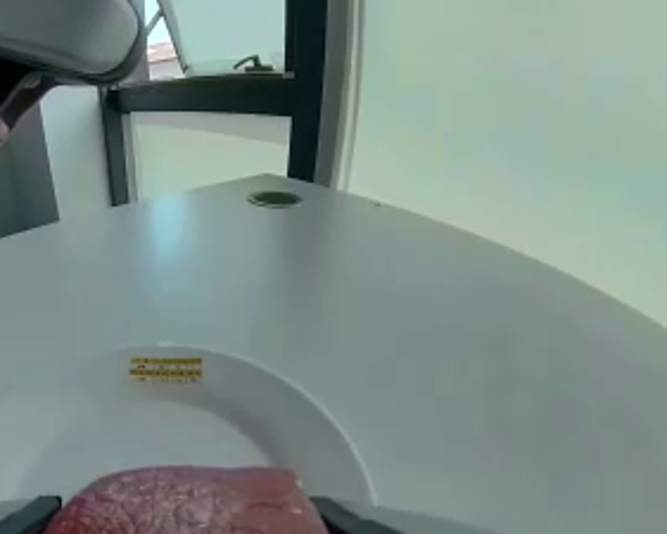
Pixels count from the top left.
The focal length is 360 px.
Question: Work out how far the spot at (x=20, y=34) is from the camera's viewpoint.
[A] 13.2 centimeters
[B] 1.5 centimeters
[C] 3.1 centimeters
[D] 6.4 centimeters
Answer: D

Question: Could you estimate how far the spot at (x=89, y=24) is from the camera?
[A] 11.4 centimeters
[B] 7.8 centimeters
Answer: B

Question: From where this photo was taken, how far away is the spot at (x=288, y=516)?
[A] 7.8 centimeters
[B] 3.7 centimeters
Answer: A

Question: Checking: how far is the spot at (x=29, y=34) from my camera right now?
[A] 6.6 centimeters
[B] 14.0 centimeters
[C] 3.1 centimeters
Answer: A

